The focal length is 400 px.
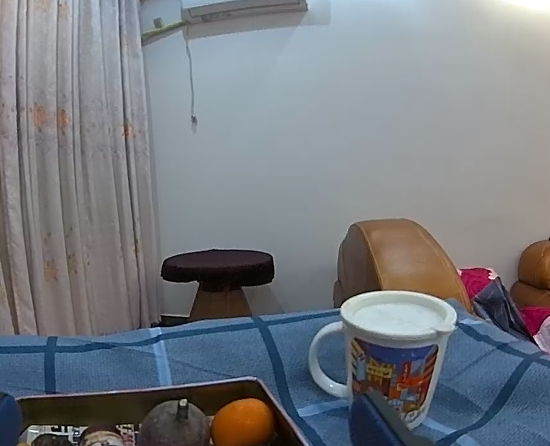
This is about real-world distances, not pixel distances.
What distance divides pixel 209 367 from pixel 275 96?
234.1 cm

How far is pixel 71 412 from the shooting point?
25.1 cm

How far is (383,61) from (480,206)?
1074mm

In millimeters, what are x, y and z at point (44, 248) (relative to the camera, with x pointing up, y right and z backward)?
(-91, -989, -1511)

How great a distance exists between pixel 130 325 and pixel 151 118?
1.405 meters

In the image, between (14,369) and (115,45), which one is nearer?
(14,369)

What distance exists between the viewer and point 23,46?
133.7cm

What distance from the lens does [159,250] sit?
104.01 inches

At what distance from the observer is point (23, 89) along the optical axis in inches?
53.57

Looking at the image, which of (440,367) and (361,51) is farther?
(361,51)

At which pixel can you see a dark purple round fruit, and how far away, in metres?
[175, 436], 0.225 metres

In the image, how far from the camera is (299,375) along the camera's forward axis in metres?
0.352

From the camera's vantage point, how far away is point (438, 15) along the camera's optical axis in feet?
7.413

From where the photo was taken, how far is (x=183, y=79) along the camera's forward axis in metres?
2.543

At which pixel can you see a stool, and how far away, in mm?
[218, 271], 2006 mm

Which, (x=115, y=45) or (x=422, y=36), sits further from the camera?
(x=422, y=36)

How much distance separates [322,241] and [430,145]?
948 mm

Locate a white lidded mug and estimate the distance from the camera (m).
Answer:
[392,355], 0.274 m

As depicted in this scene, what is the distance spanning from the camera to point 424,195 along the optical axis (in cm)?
239.3

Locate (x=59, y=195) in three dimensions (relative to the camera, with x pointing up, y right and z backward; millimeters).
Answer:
(149, -963, -1614)
